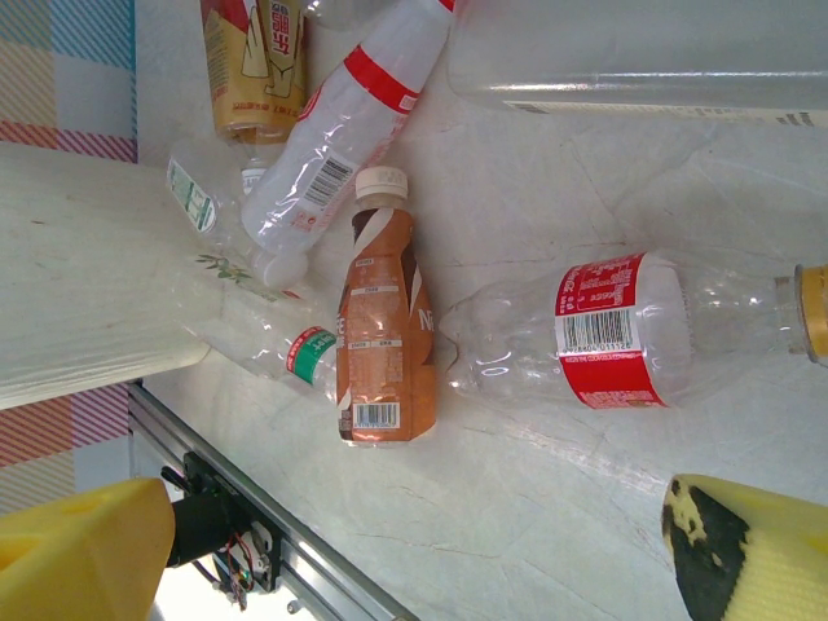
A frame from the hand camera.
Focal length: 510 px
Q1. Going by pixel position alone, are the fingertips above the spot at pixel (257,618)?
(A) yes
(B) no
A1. A

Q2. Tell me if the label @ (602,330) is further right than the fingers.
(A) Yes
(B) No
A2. A

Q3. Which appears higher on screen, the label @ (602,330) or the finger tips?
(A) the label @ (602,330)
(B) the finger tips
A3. A

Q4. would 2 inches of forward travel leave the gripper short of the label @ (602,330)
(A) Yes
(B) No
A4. A

